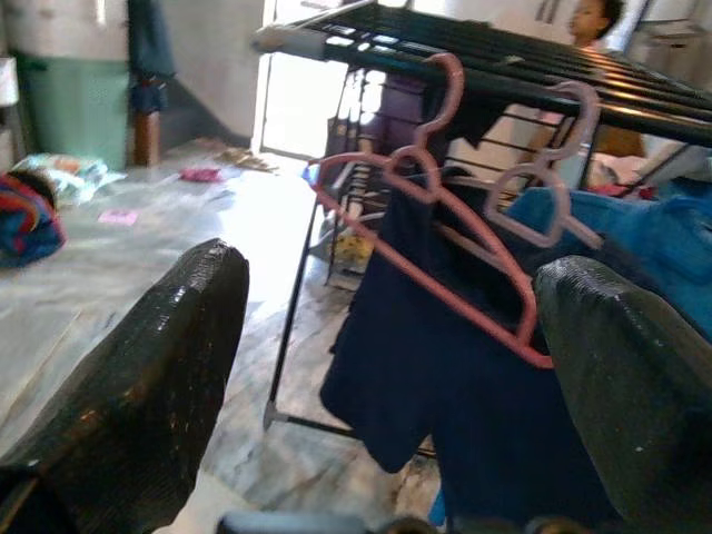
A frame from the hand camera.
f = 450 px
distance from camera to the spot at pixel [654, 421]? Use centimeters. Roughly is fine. About 6 cm from the camera.
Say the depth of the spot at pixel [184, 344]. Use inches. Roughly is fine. Approximately 3 in.
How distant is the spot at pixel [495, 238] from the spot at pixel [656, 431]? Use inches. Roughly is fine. I'd say 13 in.
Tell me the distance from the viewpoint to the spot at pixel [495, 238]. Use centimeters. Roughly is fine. 39 cm from the camera.
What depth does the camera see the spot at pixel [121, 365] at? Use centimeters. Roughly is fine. That's 6 cm.
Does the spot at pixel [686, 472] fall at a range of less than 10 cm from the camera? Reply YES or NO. YES
